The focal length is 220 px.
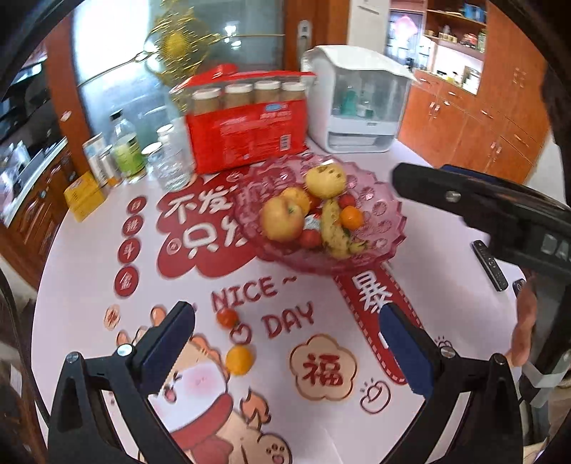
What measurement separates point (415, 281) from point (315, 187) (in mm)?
234

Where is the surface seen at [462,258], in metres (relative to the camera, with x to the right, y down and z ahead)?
(0.372, 0.034, 0.346)

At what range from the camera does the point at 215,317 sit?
0.273m

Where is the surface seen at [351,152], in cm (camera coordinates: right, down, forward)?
(19.3, -25.4, 57.0)

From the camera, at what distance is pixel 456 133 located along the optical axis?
4.159 ft

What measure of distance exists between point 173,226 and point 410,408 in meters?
0.486

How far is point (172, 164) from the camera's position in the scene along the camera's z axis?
421mm

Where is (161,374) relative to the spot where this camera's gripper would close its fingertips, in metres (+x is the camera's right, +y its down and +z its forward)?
(-0.049, 0.018, -0.065)

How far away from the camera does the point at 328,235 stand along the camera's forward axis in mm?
315

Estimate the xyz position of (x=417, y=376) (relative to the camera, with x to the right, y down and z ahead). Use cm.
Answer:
(5.2, 5.3, 6.2)

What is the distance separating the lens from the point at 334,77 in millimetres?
383

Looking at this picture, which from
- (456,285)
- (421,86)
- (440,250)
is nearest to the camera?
(456,285)

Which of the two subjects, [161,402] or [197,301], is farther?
[197,301]

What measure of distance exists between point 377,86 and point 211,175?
483 mm

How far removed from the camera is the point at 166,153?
1.486 feet

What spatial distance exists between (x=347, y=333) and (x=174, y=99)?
2.176 ft

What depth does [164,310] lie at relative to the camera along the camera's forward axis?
0.272 meters

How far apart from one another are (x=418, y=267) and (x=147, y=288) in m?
0.452

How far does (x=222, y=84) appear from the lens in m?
0.349

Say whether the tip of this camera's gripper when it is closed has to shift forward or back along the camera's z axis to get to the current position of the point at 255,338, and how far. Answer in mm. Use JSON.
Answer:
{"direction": "forward", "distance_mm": 128}

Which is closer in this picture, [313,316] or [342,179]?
[313,316]

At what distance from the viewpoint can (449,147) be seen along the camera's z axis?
1408 mm

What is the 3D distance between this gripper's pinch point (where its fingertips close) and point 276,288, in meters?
0.178

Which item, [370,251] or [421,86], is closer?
[370,251]

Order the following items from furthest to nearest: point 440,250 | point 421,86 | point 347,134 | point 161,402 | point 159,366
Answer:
point 421,86 → point 347,134 → point 440,250 → point 161,402 → point 159,366

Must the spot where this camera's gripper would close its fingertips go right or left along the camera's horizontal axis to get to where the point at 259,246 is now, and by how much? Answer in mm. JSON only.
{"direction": "left", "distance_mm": 30}

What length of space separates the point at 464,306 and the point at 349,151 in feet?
1.593
